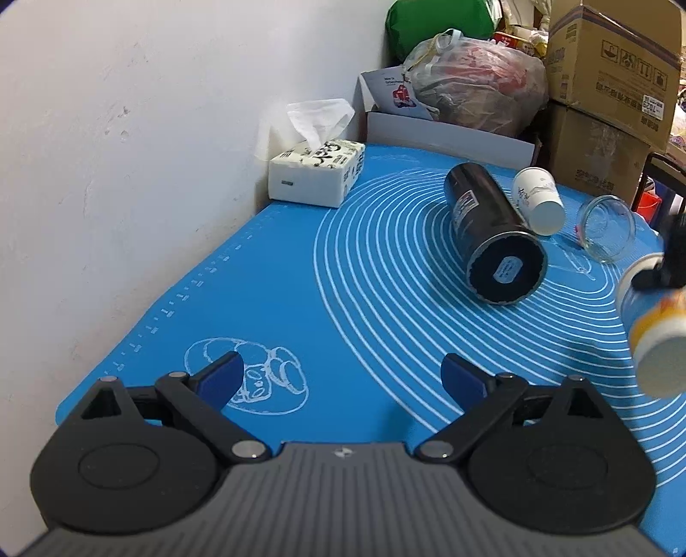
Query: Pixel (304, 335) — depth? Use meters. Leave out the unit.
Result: 0.212
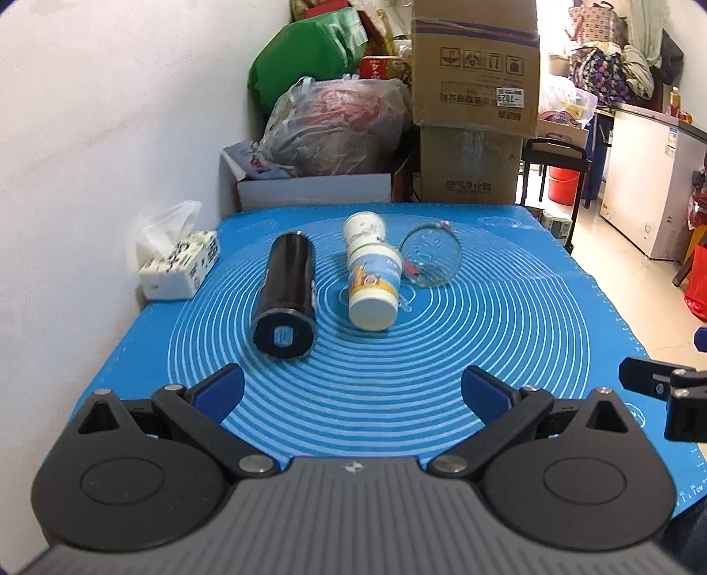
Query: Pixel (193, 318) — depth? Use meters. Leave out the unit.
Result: 0.406
